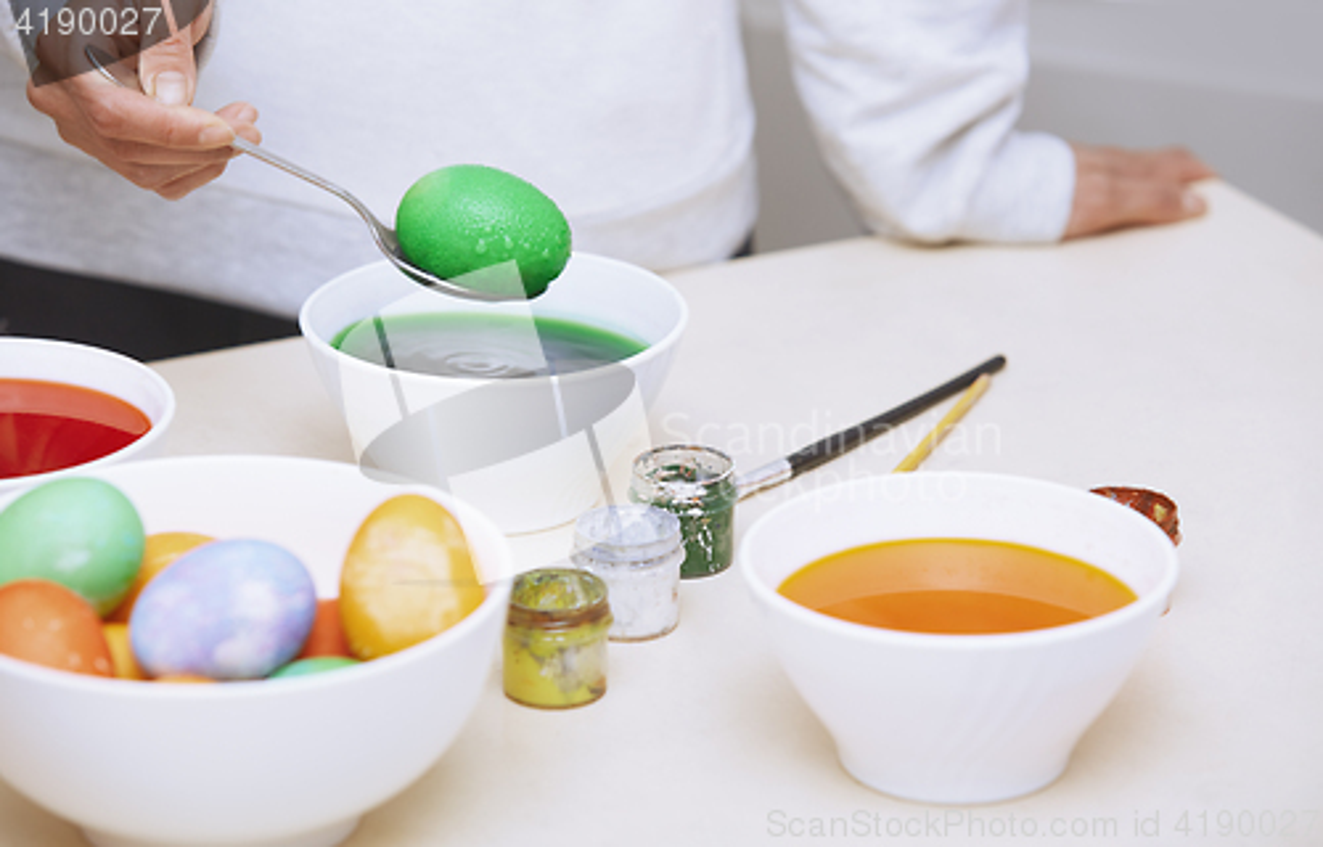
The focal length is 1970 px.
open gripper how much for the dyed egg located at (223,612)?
roughly 3.8 centimeters
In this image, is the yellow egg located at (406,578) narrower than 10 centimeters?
Yes.
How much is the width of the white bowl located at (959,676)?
Somewhere near 10.9 centimeters.
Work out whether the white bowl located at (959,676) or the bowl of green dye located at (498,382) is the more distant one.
I'd go with the bowl of green dye.
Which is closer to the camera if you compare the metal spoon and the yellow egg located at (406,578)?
The yellow egg is the nearer one.
